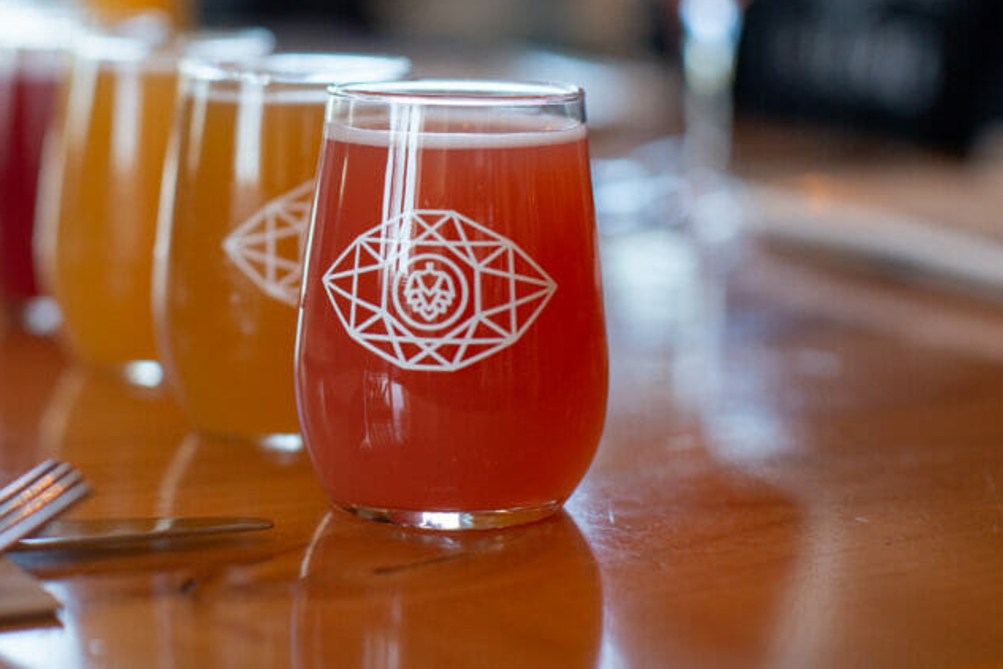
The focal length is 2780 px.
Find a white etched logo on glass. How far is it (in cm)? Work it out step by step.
Pixel: (434, 290)
Endpoints: (324, 286), (552, 294)
Span in pixels = √((552 - 324)² + (294 - 286)²) = 228 px
Real span ≈ 4.5 cm
Distance from the camera = focal length · real span / span in pixels = 2780 · 4.5 / 228 = 54.9 cm
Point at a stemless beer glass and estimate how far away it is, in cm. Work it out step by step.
Pixel: (452, 305)
Endpoints: (449, 528), (455, 80)
Span in pixels = √((455 - 449)² + (528 - 80)²) = 448 px
Real span ≈ 8.8 cm
Distance from the camera = focal length · real span / span in pixels = 2780 · 8.8 / 448 = 54.6 cm
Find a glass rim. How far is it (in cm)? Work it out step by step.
Pixel: (460, 91)
Endpoints: (330, 91), (580, 95)
Span in pixels = √((580 - 330)² + (95 - 91)²) = 250 px
Real span ≈ 5.0 cm
Distance from the camera = focal length · real span / span in pixels = 2780 · 5.0 / 250 = 55.6 cm
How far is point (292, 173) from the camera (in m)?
0.61
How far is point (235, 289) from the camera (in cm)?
61.1
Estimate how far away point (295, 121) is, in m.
0.61
